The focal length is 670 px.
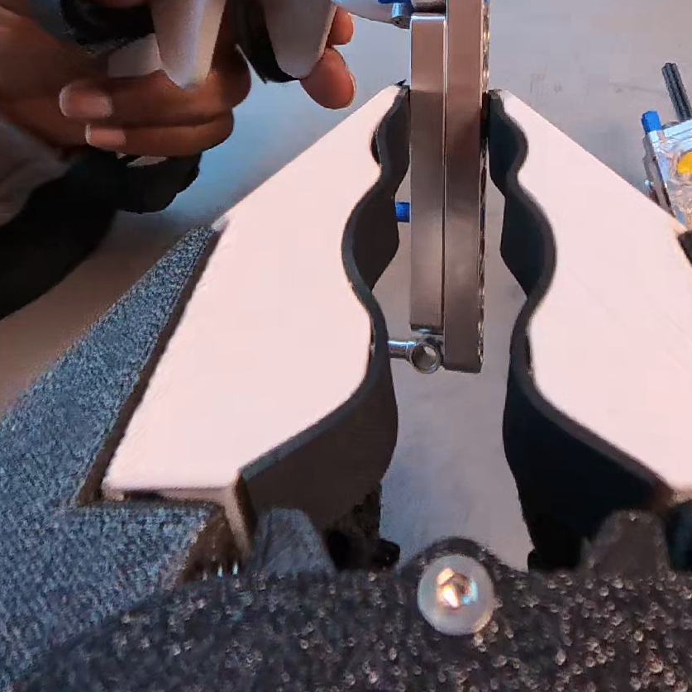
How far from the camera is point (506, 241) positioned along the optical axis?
11.1 cm

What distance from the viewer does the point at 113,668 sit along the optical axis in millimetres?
59

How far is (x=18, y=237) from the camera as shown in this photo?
0.322 metres

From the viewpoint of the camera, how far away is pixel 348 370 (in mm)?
79

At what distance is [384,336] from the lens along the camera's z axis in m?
0.082

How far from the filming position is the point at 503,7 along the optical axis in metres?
0.254

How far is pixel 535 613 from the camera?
0.184 feet

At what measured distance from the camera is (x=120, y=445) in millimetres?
77

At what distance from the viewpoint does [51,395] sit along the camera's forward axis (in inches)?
3.21
